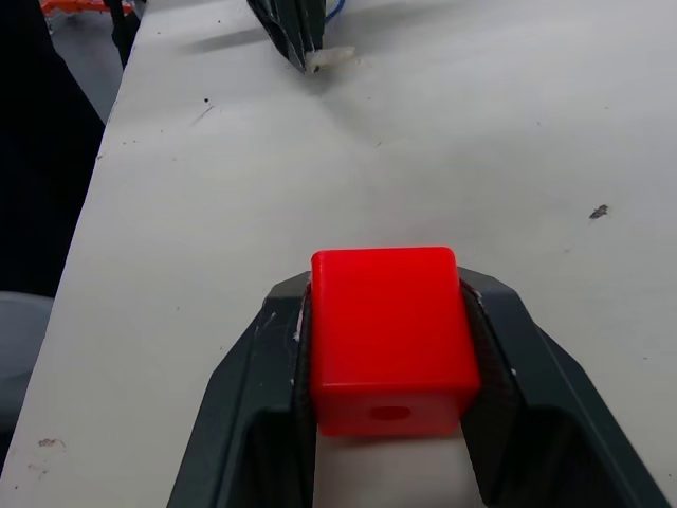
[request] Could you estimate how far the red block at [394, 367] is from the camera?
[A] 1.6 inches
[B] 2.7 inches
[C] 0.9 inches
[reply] B
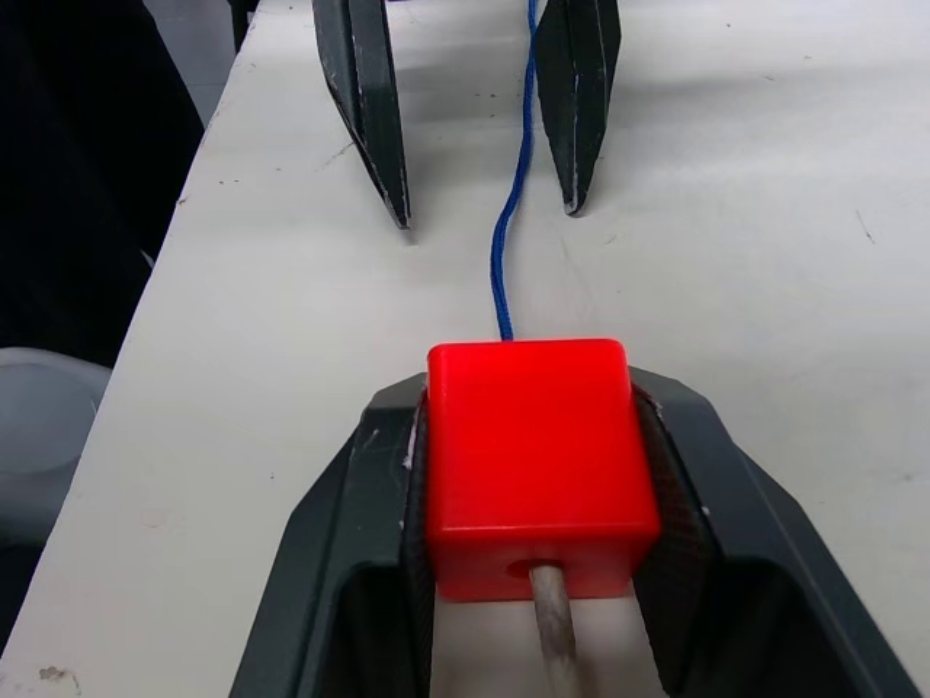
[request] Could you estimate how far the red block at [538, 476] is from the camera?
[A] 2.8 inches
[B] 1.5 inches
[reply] A
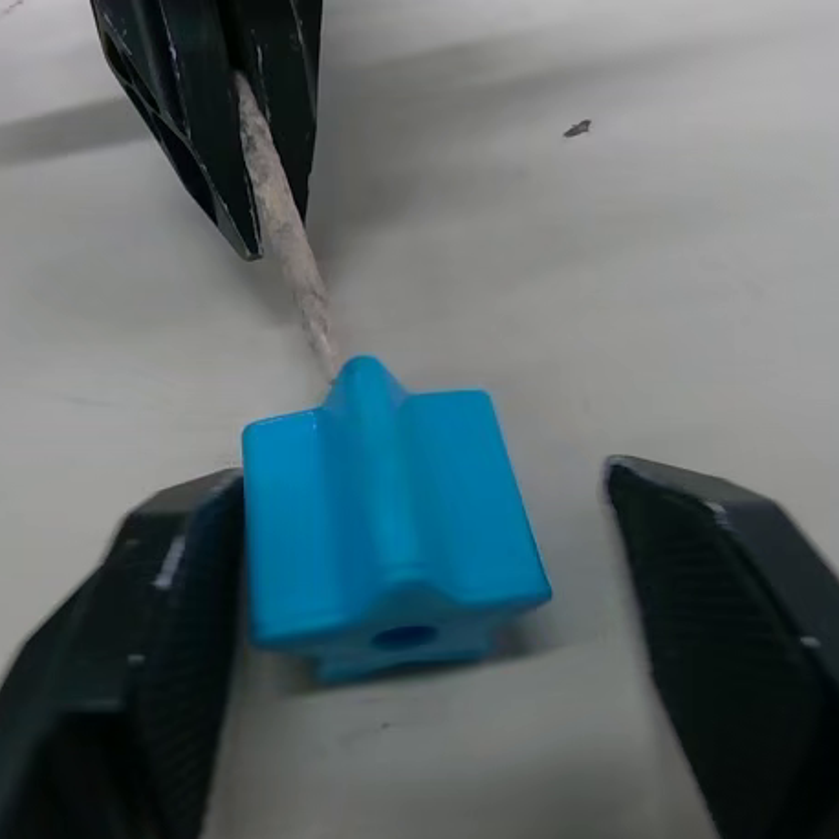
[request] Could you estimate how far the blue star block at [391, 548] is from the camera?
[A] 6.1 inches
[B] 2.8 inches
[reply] B
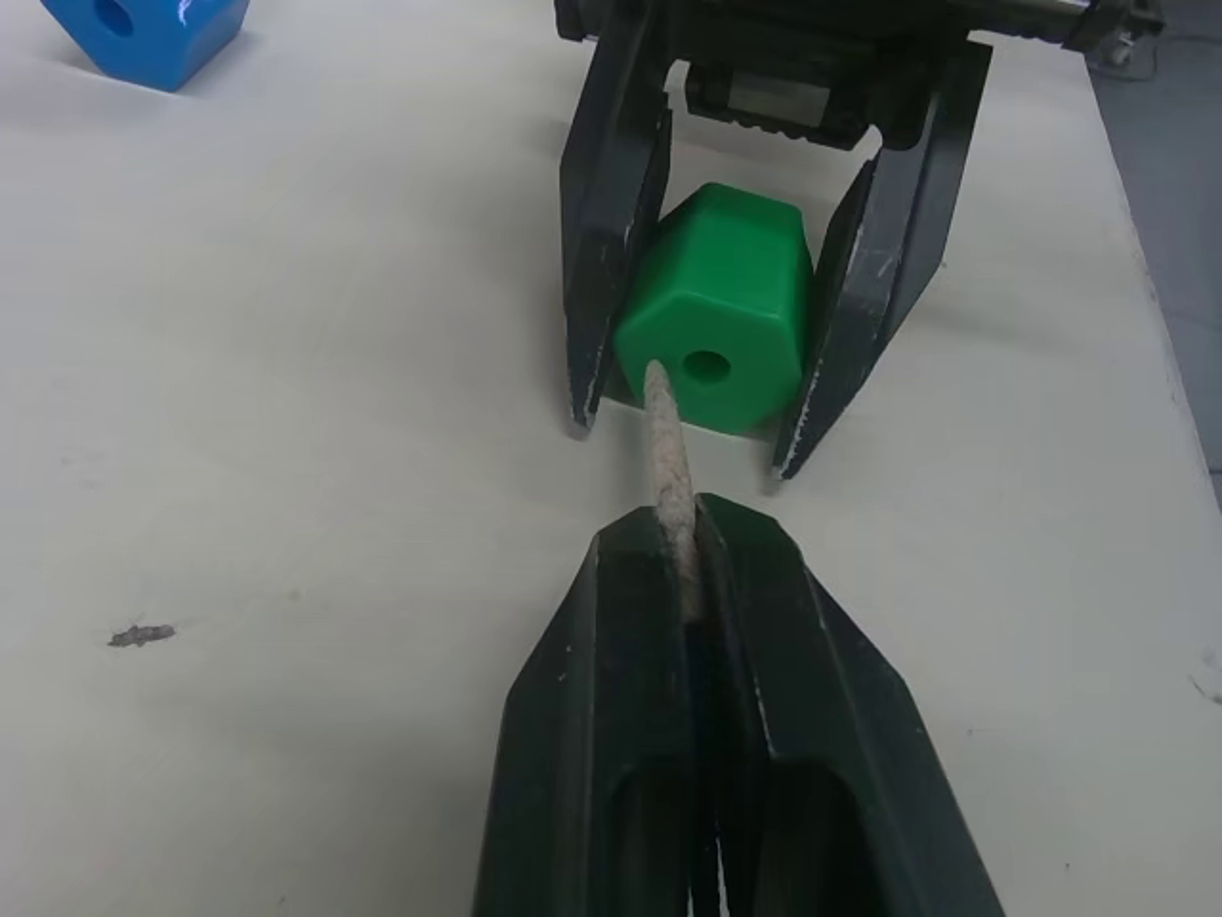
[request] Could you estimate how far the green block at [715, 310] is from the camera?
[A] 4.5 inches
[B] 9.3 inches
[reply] A
